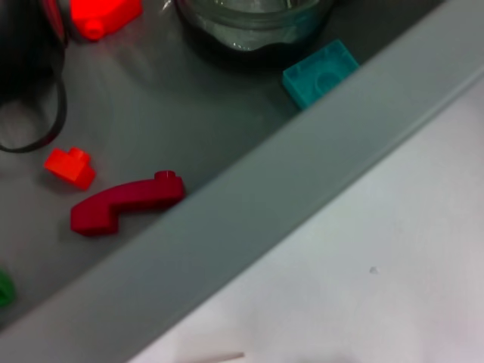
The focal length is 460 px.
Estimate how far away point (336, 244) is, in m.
0.21
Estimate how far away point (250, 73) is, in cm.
22.8
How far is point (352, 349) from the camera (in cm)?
19.8
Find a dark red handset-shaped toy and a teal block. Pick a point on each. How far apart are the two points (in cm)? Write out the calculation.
Dark red handset-shaped toy: pixel (124, 203), depth ~ 19.9 cm
Teal block: pixel (319, 72), depth ~ 22.5 cm
Gap across the image ~ 10.9 cm
Depth gap = 22.5 - 19.9 = 2.6 cm
Distance = sqrt(gap across the image**2 + depth gap**2) = sqrt(10.9**2 + 2.6**2) = 11.2 cm
